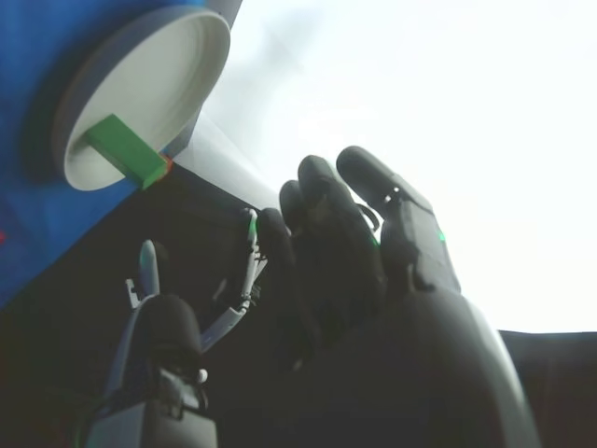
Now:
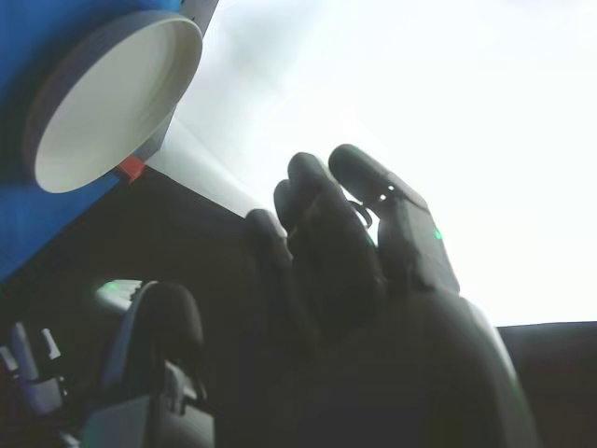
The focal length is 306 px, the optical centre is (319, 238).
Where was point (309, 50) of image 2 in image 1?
[339, 43]
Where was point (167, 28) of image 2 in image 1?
[195, 24]
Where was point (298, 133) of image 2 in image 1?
[325, 131]
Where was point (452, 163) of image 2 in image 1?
[491, 162]
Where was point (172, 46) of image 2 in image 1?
[200, 41]
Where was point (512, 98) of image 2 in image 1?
[561, 91]
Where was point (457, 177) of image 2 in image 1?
[495, 177]
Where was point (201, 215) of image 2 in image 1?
[226, 213]
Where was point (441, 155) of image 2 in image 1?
[479, 153]
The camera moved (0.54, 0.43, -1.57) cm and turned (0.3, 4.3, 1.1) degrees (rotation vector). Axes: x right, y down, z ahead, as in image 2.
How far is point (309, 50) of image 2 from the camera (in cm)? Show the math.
Same point in image 1: (339, 43)
Lens distortion: small
With the camera's turn undone = (339, 43) rotated by (-0.3, -4.3, -1.1) degrees = (312, 45)
Shift in y = 45 - 50 = -5 px, too small to triangulate
Depth ~ 40.2 cm
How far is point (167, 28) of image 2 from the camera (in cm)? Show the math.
Same point in image 1: (195, 24)
Lens distortion: small
With the camera's turn undone = (195, 24) rotated by (-0.3, -4.3, -1.1) degrees = (164, 22)
Shift in y = 22 - 28 = -6 px, too small to triangulate
Depth ~ 29.5 cm
